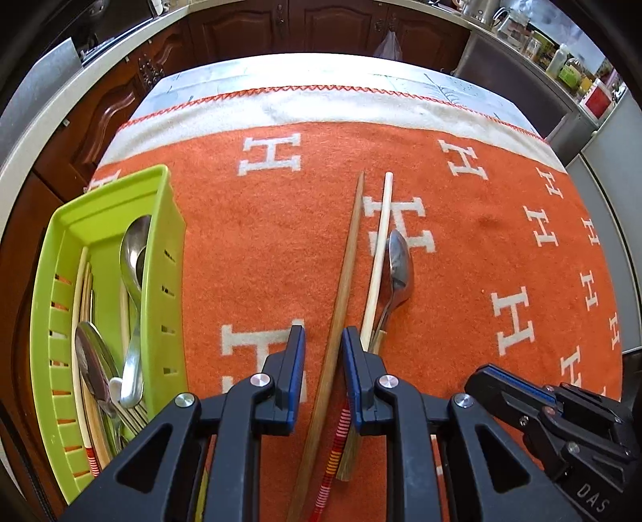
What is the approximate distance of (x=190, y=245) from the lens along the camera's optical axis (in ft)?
0.465

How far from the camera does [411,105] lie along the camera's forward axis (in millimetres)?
212

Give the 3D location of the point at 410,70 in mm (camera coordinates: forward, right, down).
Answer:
(264, 140, -309)

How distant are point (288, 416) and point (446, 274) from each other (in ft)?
0.418

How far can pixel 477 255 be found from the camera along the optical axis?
152mm

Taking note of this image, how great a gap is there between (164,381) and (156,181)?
4.22 inches

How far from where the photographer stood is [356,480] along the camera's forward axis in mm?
100

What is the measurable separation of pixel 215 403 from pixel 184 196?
0.475ft

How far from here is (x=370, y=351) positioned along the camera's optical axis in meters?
0.122

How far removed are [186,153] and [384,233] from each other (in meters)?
0.172

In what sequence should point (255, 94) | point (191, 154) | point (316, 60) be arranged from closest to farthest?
point (191, 154) < point (255, 94) < point (316, 60)

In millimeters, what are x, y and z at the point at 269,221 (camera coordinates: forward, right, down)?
(150, -31, -32)

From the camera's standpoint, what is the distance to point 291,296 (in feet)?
0.443

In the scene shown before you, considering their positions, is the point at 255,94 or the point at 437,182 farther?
the point at 255,94

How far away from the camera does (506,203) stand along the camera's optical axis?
0.570 feet

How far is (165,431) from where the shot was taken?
5.2cm

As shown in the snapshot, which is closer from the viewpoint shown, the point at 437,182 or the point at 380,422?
the point at 380,422

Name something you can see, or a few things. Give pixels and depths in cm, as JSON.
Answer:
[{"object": "green tray", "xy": [171, 257], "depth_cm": 12.0}, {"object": "brown chopstick", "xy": [348, 257], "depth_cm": 14.3}, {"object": "orange blanket", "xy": [460, 241], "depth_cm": 15.4}, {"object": "pale chopstick", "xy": [379, 248], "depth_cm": 14.4}, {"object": "metal spoon", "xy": [400, 265], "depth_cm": 13.5}]
